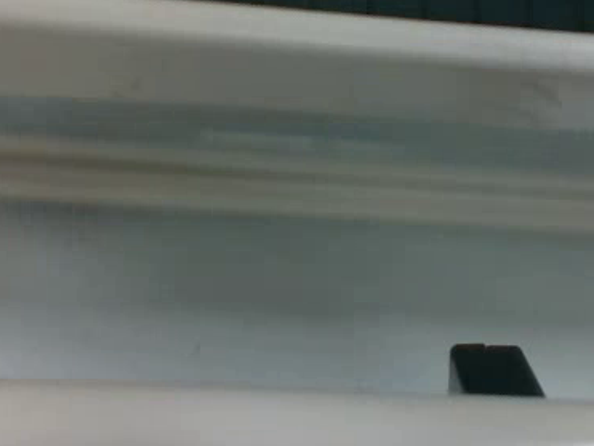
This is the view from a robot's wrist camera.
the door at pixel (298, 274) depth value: 38.5 centimetres
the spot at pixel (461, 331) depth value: 37.7 centimetres
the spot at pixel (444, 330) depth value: 37.7 centimetres
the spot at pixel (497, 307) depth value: 38.6 centimetres
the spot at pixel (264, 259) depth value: 38.7 centimetres
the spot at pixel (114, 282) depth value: 37.3 centimetres
